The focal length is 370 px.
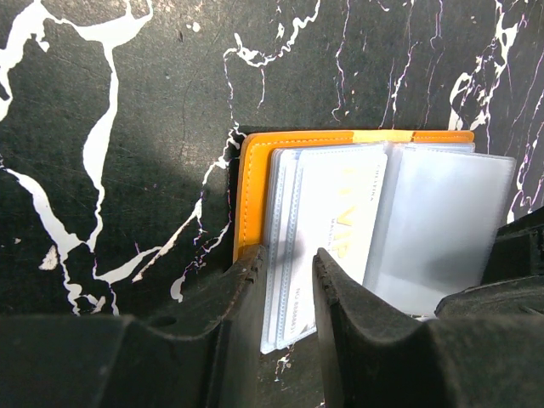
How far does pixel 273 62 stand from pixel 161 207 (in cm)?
6.5

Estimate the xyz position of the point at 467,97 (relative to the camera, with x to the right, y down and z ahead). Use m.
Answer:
(0.119, -0.065, 0.215)

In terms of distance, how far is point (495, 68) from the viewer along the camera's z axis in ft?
0.729

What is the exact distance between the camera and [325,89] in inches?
5.94

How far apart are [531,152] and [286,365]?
0.896 feet

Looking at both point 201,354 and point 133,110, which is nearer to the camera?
point 201,354

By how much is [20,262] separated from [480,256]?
193 mm

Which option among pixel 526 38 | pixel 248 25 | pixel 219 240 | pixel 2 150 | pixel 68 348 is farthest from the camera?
pixel 526 38

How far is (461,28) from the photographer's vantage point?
0.189 m

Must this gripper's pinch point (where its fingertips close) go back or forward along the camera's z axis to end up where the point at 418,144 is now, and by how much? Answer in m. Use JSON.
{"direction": "forward", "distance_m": 0.034}

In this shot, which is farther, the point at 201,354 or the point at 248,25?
the point at 248,25

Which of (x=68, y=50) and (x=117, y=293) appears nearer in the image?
(x=68, y=50)

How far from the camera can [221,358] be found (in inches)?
2.55

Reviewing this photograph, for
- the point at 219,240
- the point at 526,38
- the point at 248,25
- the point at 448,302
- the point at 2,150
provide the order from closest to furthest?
the point at 2,150, the point at 248,25, the point at 219,240, the point at 448,302, the point at 526,38

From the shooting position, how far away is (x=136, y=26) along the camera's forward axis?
0.345ft

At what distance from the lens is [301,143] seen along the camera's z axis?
14.5 centimetres

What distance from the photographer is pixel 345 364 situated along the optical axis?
0.063 metres

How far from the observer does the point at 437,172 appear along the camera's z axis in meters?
0.175

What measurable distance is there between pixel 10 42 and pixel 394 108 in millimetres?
152

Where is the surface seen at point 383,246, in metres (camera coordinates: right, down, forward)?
(0.058, 0.022, 0.188)

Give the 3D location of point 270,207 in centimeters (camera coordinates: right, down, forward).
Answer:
(0.0, 0.2, 14.2)

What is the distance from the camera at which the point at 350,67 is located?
155mm

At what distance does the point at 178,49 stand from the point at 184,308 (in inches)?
3.04

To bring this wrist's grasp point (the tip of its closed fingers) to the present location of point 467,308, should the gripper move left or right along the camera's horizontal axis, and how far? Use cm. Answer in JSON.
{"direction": "right", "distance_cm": 8.4}

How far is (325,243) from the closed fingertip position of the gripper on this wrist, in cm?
2.2

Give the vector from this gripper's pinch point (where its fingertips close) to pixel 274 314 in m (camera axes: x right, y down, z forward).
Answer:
(-0.005, 0.029, 0.010)

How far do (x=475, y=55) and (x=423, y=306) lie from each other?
5.77 inches
